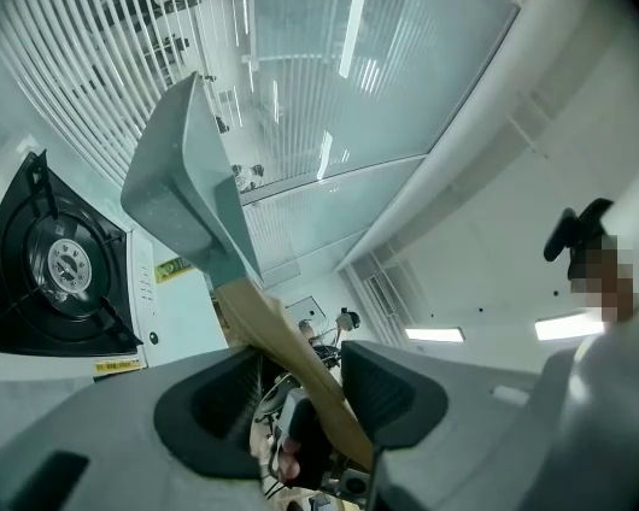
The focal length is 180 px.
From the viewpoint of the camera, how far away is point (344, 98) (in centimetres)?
50.8

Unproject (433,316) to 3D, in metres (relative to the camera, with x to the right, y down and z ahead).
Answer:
(2.048, 1.079, 2.919)

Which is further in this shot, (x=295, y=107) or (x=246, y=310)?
(x=295, y=107)

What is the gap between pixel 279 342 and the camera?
94mm

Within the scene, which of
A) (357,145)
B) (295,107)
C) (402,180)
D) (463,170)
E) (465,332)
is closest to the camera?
(295,107)

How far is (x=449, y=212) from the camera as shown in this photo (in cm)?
206.1

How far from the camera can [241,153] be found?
535mm

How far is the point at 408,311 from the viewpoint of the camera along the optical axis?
3.21 meters

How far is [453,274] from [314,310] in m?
2.42

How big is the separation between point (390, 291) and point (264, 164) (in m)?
3.41

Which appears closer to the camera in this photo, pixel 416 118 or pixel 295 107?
pixel 295 107

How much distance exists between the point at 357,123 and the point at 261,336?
2.656 ft

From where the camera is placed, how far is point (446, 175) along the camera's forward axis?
1.62 metres

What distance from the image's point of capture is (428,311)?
118.06 inches

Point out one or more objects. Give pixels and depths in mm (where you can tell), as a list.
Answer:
- handle (294, 358): 95 mm
- pan (181, 186)

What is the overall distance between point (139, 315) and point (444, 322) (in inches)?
143.31

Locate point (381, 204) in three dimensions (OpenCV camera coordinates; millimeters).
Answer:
(559, -458, 1569)

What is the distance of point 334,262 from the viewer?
3005mm
